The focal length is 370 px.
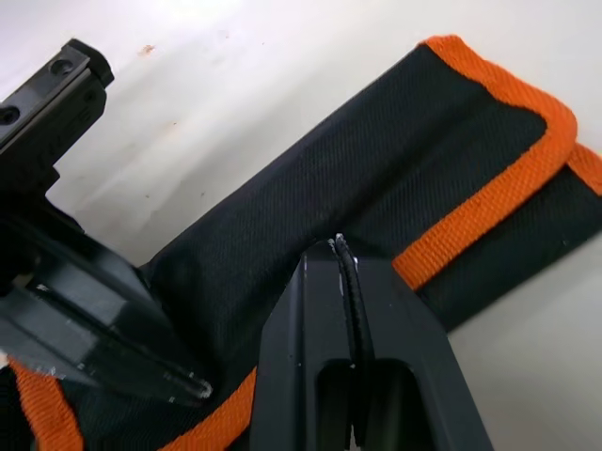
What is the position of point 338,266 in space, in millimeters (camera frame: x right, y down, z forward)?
(8, 9, 80)

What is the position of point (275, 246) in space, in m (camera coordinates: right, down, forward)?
(-0.007, 0.006, 0.100)

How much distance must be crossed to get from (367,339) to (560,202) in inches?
2.49

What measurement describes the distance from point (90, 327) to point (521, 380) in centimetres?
10.0

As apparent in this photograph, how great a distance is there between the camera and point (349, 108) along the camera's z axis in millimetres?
113

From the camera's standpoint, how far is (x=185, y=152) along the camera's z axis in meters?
0.140

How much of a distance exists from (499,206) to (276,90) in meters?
0.090

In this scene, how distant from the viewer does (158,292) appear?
0.106 m

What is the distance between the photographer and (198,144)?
14.1 centimetres

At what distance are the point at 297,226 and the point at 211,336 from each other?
0.120 ft

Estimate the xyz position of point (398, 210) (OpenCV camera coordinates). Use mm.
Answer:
(26, -3, 98)

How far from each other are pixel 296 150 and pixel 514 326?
0.074m

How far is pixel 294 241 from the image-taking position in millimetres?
99

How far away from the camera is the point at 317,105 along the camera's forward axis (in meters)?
0.129

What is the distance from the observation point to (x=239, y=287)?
99 mm

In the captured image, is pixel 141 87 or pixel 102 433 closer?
pixel 102 433

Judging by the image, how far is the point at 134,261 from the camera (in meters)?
0.120

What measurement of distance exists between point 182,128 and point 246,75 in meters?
0.034

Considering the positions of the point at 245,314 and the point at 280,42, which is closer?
the point at 245,314

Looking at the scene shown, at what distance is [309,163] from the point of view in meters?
0.108

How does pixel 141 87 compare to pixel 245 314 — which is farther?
pixel 141 87
